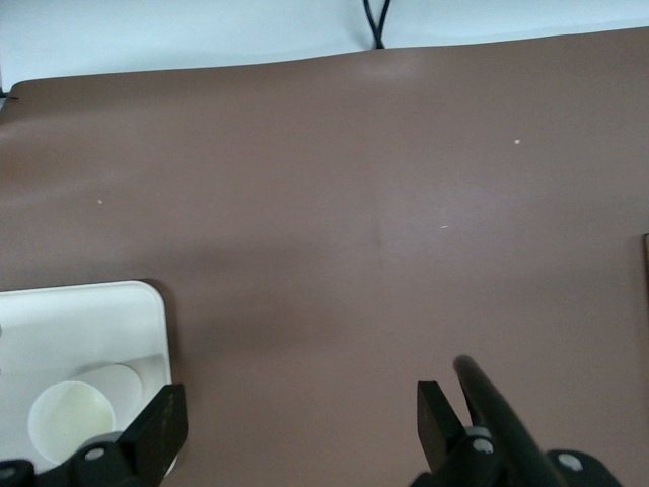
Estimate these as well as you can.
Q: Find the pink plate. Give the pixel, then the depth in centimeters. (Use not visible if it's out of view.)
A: not visible
